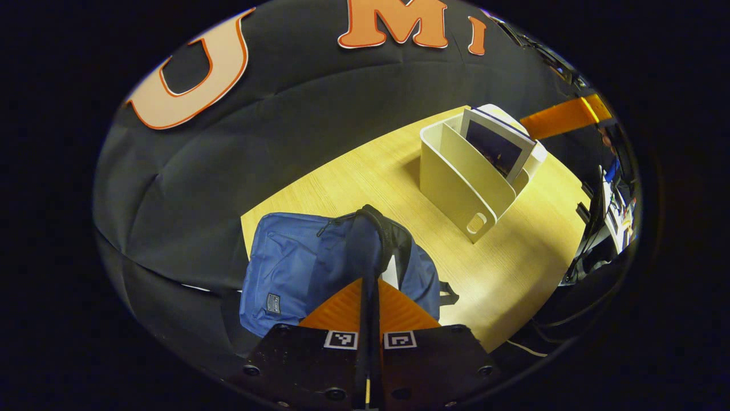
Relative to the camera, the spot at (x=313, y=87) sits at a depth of 31.4 cm.
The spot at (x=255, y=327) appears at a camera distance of 23.8 cm.
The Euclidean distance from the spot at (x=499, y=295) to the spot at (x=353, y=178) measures 54.2 cm.
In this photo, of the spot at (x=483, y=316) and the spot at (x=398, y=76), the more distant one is the spot at (x=398, y=76).
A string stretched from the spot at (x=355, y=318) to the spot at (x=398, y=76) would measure 58.2 cm.
